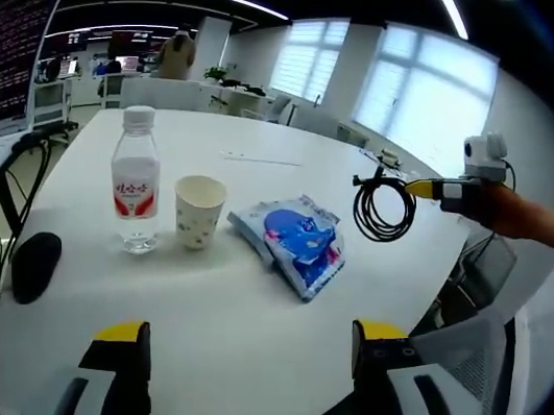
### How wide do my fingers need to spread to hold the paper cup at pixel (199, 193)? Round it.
5cm

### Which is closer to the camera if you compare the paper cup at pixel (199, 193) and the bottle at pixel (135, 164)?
The bottle

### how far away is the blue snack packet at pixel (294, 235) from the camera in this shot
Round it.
34cm

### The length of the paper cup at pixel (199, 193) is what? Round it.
9cm

